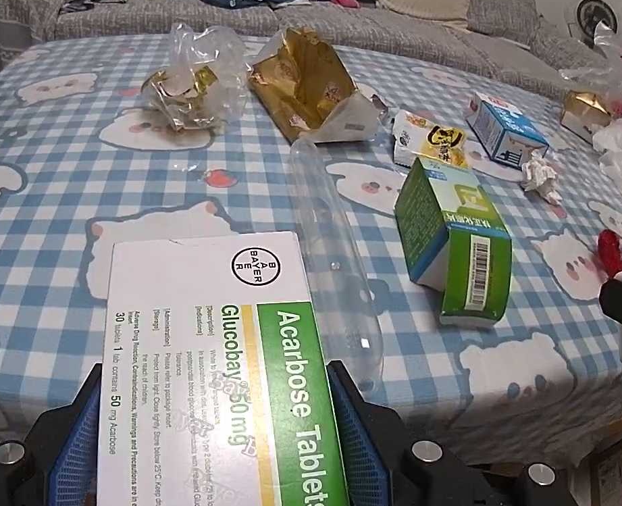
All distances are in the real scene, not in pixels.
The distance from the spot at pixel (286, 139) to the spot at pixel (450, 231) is 7.4 in.
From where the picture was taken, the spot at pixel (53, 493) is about 2.2 in away.
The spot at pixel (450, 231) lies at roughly 9.0 in from the camera.
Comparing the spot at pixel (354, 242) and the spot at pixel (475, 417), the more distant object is the spot at pixel (354, 242).
